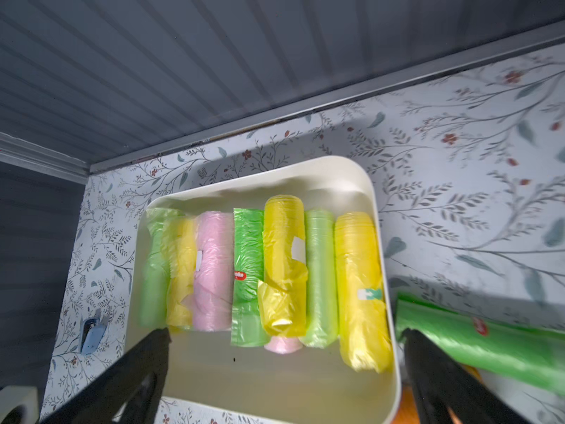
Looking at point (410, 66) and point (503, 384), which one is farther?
point (410, 66)

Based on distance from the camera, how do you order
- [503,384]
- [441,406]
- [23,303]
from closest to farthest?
[441,406]
[503,384]
[23,303]

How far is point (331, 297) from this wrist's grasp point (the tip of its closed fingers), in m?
0.190

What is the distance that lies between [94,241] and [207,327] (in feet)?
1.504

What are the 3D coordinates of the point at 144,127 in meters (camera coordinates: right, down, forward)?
(-0.288, -0.165, 0.502)

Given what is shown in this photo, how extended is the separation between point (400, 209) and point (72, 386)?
689mm

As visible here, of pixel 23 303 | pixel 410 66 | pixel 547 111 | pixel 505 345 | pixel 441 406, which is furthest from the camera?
pixel 23 303

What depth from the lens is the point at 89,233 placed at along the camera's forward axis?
0.581 metres

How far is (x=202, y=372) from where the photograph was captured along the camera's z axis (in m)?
0.353

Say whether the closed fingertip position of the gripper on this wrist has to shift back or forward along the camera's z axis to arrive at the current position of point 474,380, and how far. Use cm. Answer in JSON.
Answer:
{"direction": "back", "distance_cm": 2.9}

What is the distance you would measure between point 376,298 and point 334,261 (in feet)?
0.195

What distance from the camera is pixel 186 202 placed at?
0.388 m

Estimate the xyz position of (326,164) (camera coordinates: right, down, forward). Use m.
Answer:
(0.053, -0.053, 0.282)

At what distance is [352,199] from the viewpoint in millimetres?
319

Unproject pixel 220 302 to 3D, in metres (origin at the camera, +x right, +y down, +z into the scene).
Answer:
(-0.072, 0.098, 0.279)

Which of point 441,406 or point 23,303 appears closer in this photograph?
point 441,406

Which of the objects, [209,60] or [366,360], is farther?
[209,60]

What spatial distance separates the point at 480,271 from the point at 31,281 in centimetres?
87.5

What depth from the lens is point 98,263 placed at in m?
0.542

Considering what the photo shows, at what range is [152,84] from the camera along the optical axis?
1.262ft

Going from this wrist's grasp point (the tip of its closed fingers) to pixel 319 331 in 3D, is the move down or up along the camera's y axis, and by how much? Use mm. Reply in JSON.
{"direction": "down", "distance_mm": 73}

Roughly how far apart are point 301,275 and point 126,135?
505mm

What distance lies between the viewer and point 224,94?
0.400 meters

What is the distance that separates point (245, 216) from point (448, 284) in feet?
0.797

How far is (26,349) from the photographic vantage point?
562 millimetres

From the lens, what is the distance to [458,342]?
0.222 metres

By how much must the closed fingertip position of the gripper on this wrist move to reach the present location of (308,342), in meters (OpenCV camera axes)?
(0.026, 0.085, 0.169)
